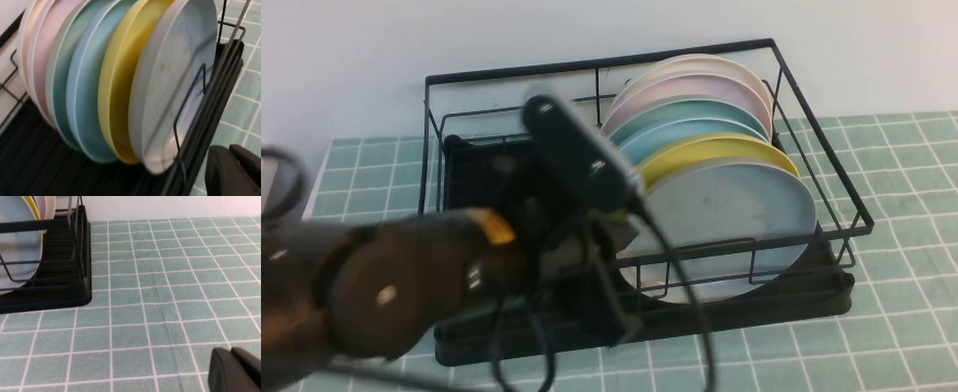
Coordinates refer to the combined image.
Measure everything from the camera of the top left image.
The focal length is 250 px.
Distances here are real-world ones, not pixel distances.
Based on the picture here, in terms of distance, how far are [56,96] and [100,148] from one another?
76mm

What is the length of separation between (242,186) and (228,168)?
0.011m

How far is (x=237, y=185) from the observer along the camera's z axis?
80 mm

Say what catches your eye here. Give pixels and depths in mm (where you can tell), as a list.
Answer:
- light blue plate (85, 98): 238 mm
- yellow plate (122, 82)

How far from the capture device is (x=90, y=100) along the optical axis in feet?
0.798

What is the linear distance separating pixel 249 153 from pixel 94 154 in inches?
7.45

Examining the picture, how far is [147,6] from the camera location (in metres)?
0.241

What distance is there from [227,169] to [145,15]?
188mm

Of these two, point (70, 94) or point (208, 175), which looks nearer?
point (208, 175)

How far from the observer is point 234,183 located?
0.268 feet

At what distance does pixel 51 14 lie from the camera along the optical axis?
0.261 meters

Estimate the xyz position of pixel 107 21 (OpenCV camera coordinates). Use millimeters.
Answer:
(-23, -77, 243)

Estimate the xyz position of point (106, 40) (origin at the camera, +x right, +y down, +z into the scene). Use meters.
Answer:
(-0.024, -0.058, 0.240)

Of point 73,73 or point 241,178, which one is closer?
point 241,178

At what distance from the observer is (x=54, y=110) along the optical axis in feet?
0.813

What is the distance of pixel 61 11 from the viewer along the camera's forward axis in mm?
266

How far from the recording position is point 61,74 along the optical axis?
0.239 metres
